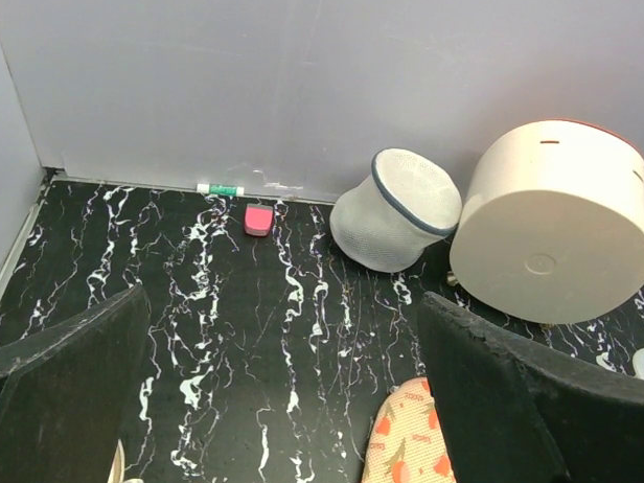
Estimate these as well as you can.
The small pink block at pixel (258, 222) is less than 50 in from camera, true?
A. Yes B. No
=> A
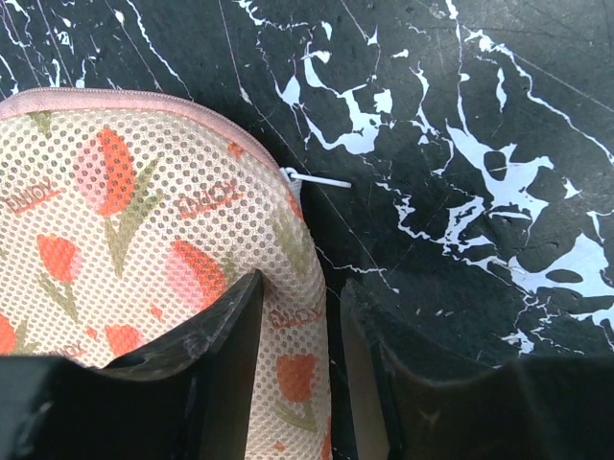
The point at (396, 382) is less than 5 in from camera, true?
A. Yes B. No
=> A
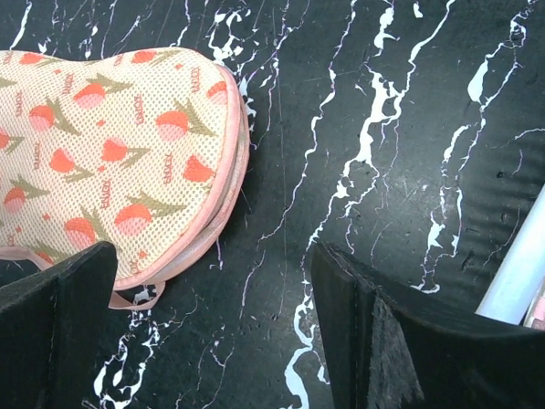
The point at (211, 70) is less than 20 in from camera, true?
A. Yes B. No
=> A
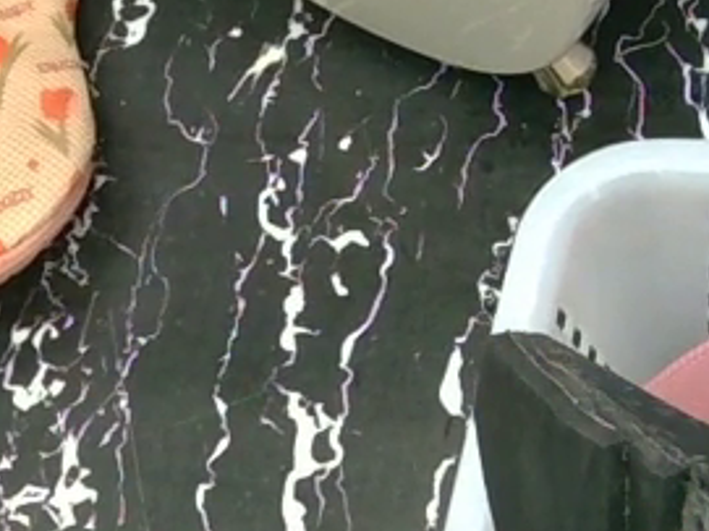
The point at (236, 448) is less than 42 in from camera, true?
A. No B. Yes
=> B
